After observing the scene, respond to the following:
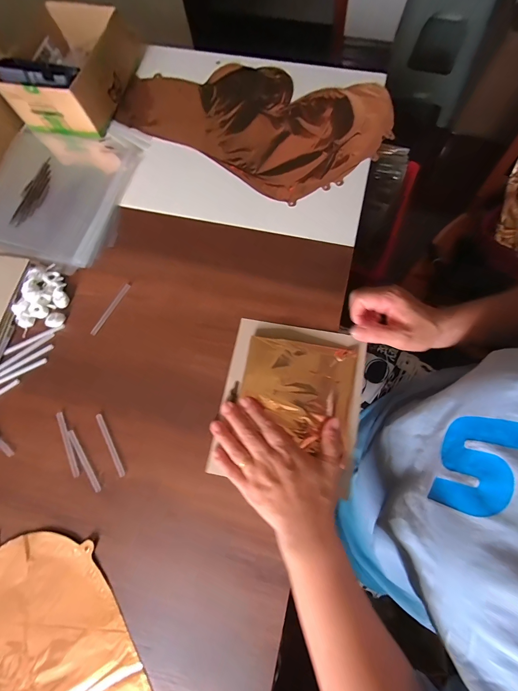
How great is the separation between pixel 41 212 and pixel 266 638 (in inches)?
24.30

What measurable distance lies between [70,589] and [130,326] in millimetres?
294

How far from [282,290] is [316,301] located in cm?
4.8

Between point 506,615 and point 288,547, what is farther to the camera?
point 288,547

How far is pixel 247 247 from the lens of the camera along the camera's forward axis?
41.6cm

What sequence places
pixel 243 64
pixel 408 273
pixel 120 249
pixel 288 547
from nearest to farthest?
pixel 288 547 → pixel 120 249 → pixel 243 64 → pixel 408 273

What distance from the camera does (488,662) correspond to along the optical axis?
0.174 meters

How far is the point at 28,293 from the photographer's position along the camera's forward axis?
41.6 cm

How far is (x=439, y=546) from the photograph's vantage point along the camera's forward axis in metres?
0.212

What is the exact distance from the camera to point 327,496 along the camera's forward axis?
283 millimetres

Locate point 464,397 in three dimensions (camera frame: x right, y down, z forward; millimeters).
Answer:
(184, 47, 244)

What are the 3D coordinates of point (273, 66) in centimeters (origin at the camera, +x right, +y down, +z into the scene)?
(2.9, -48.3, 52.3)

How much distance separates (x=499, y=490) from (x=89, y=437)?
41.4cm

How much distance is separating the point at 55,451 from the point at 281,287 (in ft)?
1.123

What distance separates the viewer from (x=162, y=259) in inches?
16.58

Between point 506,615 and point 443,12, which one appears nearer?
point 506,615

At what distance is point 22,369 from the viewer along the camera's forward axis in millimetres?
399

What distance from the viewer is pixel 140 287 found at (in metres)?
0.412

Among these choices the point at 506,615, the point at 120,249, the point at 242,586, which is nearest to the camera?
the point at 506,615

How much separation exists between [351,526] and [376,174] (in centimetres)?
79.3

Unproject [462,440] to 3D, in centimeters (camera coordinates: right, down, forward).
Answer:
(17.2, 8.0, 23.0)

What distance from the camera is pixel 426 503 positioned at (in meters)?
0.242

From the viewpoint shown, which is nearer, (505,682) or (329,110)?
(505,682)
